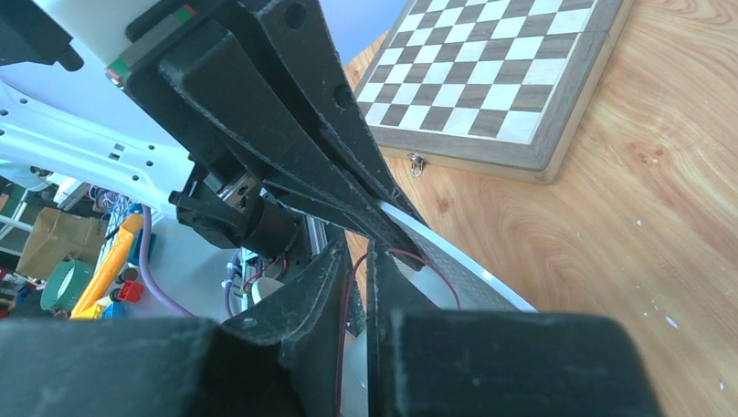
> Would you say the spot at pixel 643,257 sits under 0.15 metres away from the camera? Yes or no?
no
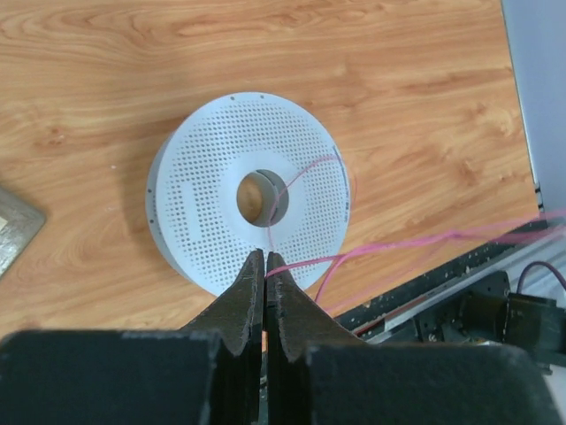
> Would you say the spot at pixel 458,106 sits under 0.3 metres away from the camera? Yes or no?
no
